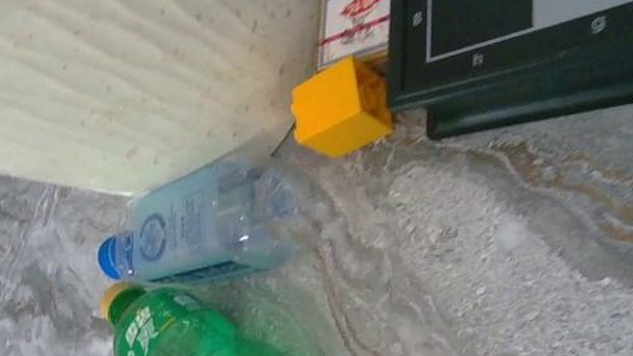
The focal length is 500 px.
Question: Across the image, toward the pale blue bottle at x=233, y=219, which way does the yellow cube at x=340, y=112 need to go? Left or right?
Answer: Left

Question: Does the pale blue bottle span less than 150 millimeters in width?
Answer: Yes

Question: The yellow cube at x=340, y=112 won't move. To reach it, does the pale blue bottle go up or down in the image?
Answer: Up

